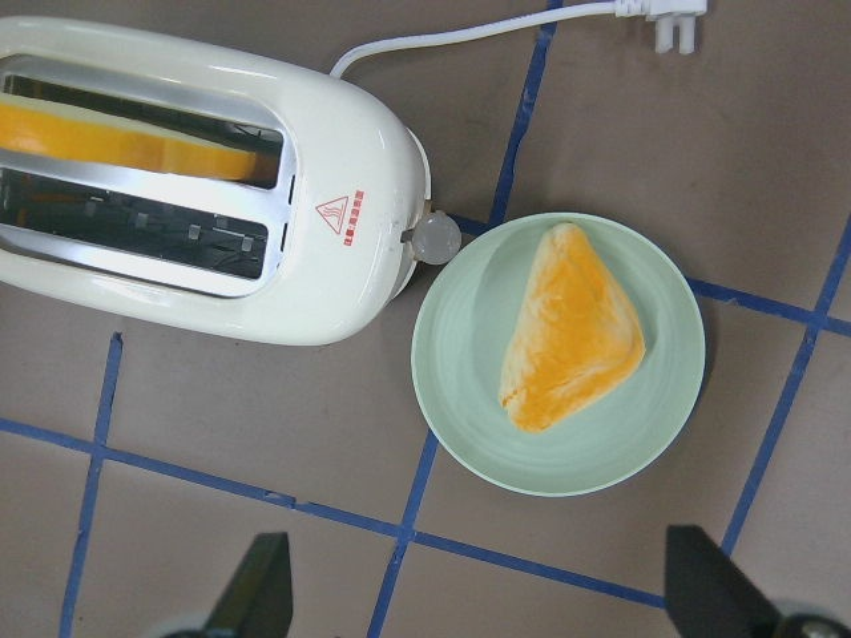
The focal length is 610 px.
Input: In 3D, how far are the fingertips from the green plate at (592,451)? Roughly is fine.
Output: 12 inches, roughly.
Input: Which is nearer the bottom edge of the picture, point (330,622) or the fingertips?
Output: Point (330,622) is nearer the bottom of the picture than the fingertips.
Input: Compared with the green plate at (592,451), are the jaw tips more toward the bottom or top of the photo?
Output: The jaw tips are closer to the bottom edge than the green plate at (592,451).
